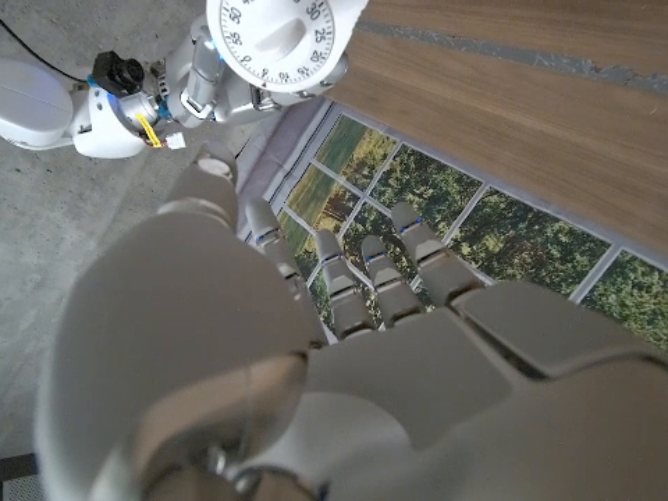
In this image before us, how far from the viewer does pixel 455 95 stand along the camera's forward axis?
1.408 feet

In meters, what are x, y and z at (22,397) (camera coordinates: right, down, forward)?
(-1.016, 0.441, 0.961)

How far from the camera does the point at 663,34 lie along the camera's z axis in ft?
0.717

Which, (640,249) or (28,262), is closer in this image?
(640,249)

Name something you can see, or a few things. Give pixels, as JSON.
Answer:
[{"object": "numbered dial", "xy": [281, 41]}]

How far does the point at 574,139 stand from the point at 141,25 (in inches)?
33.73

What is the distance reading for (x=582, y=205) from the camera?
1.448ft

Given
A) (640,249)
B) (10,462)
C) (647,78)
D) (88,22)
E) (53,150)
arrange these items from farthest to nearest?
(10,462) > (53,150) > (88,22) > (640,249) > (647,78)

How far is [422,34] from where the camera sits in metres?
0.373

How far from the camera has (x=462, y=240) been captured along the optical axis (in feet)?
1.803

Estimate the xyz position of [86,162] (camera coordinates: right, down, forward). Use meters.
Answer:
(-0.630, -0.206, 0.770)

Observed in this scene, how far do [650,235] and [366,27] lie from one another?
439 millimetres

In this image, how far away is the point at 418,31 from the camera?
37.4 centimetres

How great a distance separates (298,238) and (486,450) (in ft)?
2.316

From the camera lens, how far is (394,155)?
2.182ft

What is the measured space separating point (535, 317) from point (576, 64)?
0.311m

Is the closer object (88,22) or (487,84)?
(487,84)

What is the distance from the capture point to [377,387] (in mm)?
61
